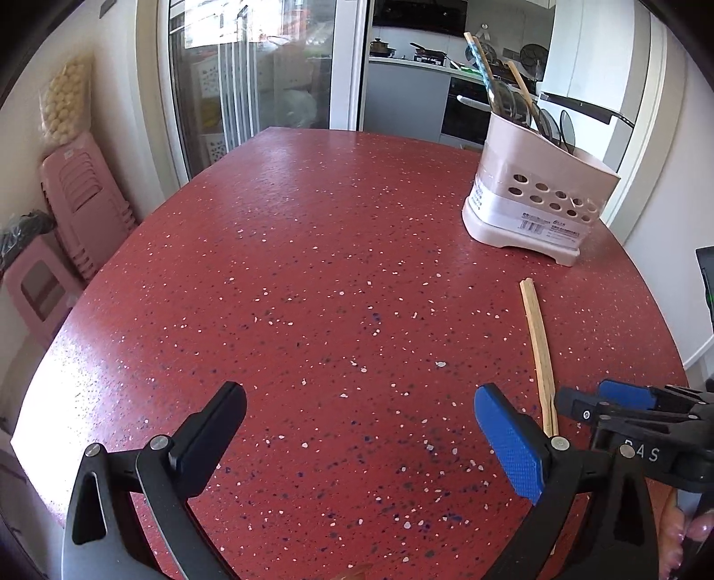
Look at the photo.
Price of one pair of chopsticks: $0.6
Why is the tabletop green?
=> It's red, not green.
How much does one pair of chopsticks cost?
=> One pair of chopsticks costs $0.6.
Camera-to-holder at (536, 205) range? (in cm) Answer in a sentence.
=> The z-distance from the camera to the holder at (536, 205) is 21.8 cm.
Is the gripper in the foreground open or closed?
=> It is open.
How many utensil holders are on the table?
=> There is one utensil holder on the table.
Find the distance between point (451, 211) and the camera. (in cm) Answer in a sentence.
=> From where the picture was taken, point (451, 211) is about 30.2 cm away.
